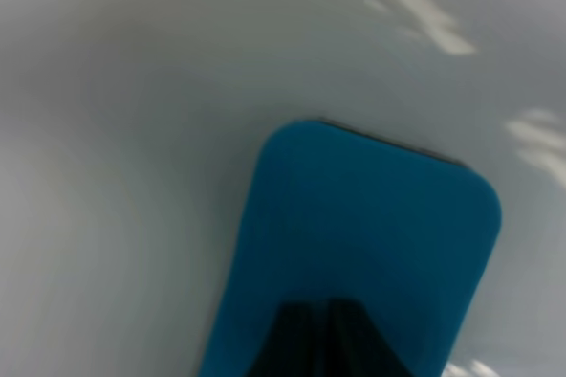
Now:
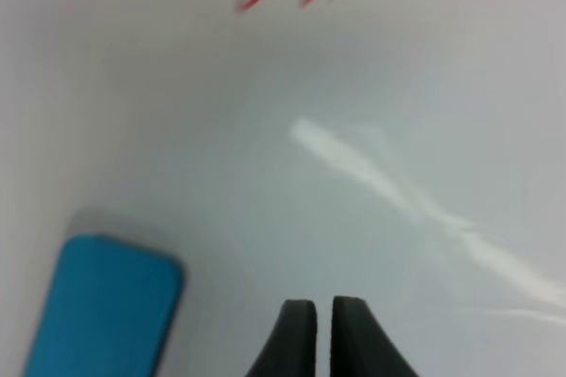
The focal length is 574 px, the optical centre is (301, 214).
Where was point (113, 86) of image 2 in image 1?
out of view
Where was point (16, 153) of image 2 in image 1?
out of view
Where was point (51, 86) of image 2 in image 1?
out of view
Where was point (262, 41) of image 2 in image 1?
out of view
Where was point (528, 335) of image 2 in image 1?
out of view
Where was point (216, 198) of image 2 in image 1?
out of view
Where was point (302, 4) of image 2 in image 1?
out of view
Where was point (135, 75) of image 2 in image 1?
out of view
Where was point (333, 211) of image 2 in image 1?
out of view
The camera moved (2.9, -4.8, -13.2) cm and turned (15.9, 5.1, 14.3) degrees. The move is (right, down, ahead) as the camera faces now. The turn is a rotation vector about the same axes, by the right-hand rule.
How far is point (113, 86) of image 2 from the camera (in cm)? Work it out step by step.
Same point in image 1: out of view, so can't triangulate
Depth ~ 28.5 cm
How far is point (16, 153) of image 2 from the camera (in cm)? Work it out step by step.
Same point in image 1: out of view, so can't triangulate
Depth ~ 28.3 cm
